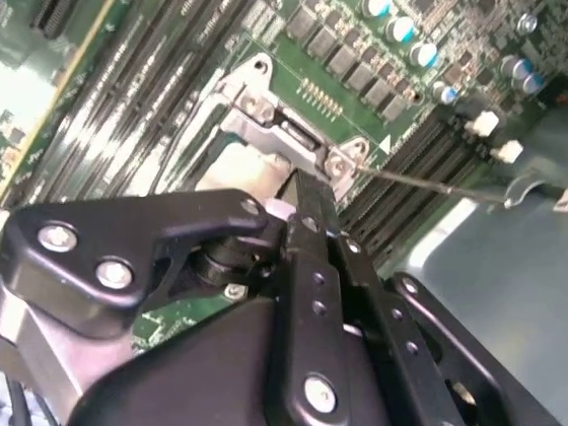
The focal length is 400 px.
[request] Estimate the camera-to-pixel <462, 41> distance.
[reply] approx. 16.9 cm
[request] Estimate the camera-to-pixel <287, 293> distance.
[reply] approx. 8.7 cm
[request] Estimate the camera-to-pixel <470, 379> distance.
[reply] approx. 10.2 cm
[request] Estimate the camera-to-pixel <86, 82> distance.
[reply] approx. 15.0 cm
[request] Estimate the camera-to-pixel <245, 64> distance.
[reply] approx. 15.8 cm
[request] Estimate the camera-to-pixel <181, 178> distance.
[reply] approx. 17.1 cm
